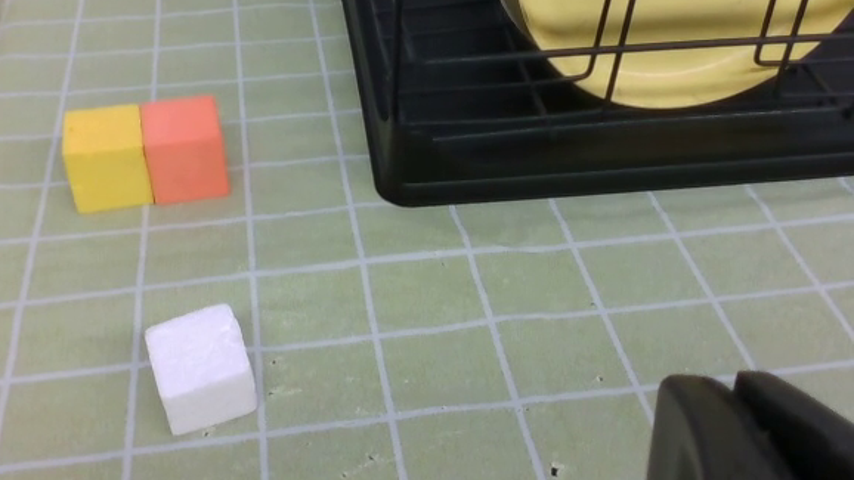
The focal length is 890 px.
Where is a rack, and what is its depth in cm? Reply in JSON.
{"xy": [472, 117], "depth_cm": 48.5}
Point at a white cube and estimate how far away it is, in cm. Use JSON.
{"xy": [206, 383], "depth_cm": 34.5}
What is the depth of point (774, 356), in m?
0.388
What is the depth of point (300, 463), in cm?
34.7
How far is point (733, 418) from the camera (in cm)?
9.7
